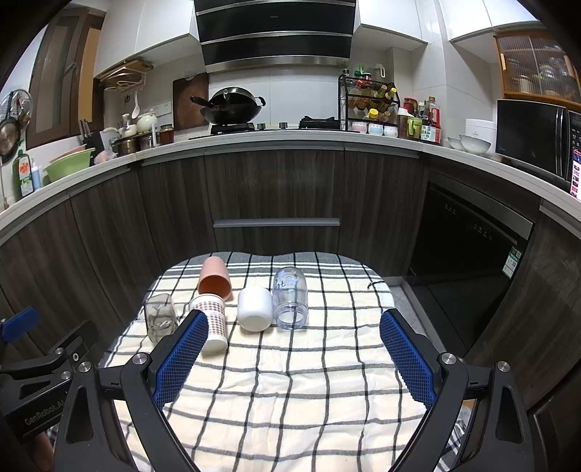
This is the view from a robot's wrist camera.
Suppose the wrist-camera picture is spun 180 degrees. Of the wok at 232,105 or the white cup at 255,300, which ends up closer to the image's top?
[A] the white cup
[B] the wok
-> A
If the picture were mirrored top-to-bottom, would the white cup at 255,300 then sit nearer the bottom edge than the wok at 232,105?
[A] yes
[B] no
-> B
